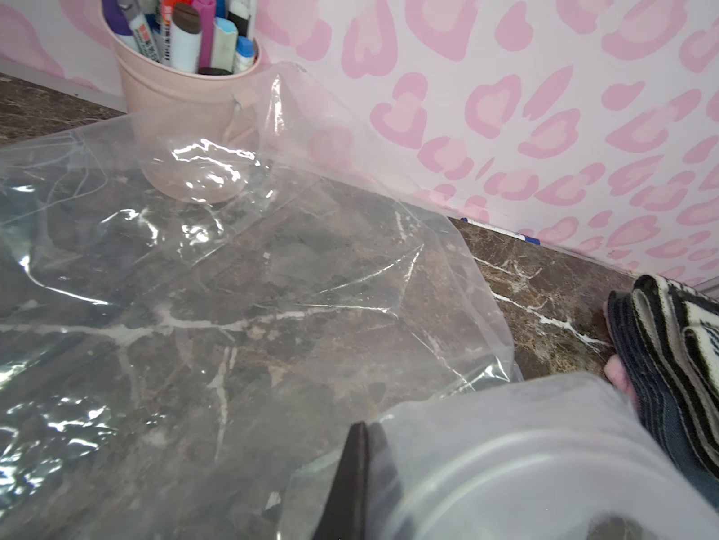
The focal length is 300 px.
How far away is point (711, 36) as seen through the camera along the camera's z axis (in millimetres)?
272

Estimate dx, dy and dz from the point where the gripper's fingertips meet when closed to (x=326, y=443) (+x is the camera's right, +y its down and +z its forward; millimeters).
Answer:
(-27, 70, 130)

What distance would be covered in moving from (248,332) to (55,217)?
0.16m

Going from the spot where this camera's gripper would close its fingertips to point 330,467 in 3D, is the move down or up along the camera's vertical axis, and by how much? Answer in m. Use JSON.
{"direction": "down", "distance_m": 0.083}

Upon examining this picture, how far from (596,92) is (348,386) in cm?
37.9

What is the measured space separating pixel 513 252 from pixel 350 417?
0.32m

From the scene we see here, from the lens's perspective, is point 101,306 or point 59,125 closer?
point 101,306

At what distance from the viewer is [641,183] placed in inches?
15.87

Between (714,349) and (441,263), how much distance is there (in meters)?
0.29

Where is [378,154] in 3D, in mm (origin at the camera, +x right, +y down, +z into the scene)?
(24, -135, 374)

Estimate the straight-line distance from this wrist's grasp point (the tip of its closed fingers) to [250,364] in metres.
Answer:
0.16

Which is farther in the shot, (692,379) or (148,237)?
(692,379)

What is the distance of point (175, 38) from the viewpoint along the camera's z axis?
172mm

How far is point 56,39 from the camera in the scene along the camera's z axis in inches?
11.24

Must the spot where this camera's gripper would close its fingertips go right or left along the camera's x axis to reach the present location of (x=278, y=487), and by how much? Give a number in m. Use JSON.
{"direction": "left", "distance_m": 0.056}

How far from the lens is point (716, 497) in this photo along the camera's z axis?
28.4cm

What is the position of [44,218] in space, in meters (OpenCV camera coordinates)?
(-0.232, -0.036, 0.229)

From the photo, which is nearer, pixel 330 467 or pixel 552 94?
pixel 330 467

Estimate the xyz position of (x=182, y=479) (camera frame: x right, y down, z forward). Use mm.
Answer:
(-108, 121, 188)

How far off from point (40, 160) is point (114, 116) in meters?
0.07

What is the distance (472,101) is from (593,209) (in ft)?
0.90

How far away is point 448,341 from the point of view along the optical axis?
309 millimetres

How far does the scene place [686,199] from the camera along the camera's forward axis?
42.4 centimetres

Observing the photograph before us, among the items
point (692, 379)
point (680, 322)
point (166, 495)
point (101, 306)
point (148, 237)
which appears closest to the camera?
point (166, 495)

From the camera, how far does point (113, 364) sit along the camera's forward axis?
0.20m

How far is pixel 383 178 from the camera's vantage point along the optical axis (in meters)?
0.40

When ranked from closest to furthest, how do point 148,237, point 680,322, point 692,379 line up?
point 148,237, point 692,379, point 680,322
